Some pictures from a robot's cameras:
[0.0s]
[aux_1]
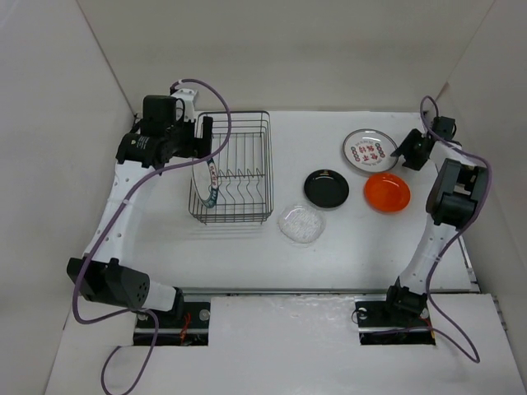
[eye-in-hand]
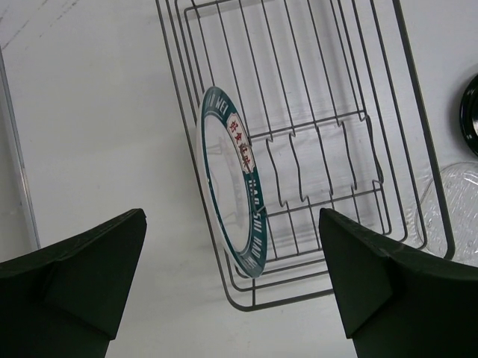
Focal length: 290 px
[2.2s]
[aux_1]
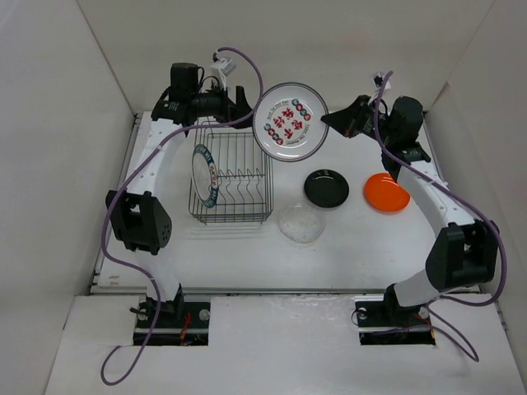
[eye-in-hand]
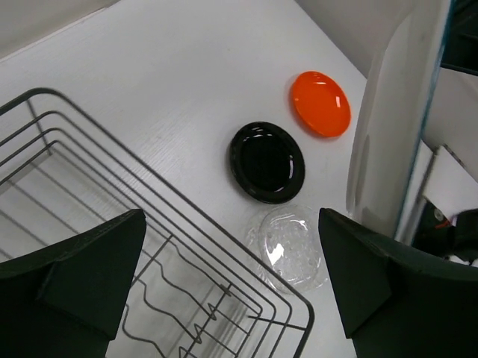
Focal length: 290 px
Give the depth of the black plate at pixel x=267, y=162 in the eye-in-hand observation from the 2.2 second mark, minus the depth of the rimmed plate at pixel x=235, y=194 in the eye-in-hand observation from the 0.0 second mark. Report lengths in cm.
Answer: 9.8 cm.
